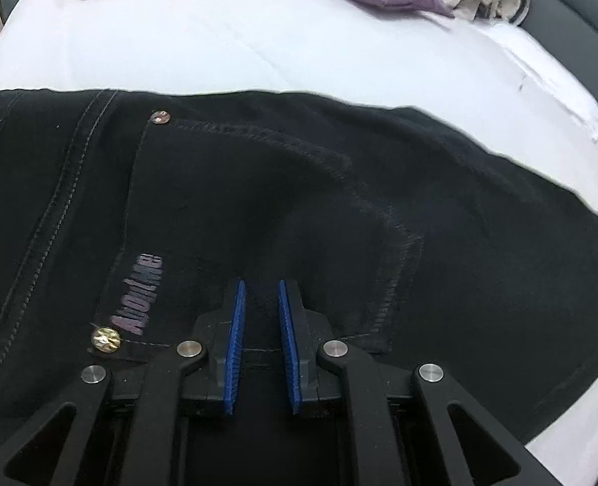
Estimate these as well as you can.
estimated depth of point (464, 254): 6.1 inches
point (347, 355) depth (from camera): 3.0 inches
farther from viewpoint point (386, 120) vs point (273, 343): point (386, 120)
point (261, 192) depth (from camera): 5.4 inches
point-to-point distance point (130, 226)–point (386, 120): 6.0 inches
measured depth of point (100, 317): 3.9 inches
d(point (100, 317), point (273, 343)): 2.6 inches
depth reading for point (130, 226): 4.6 inches
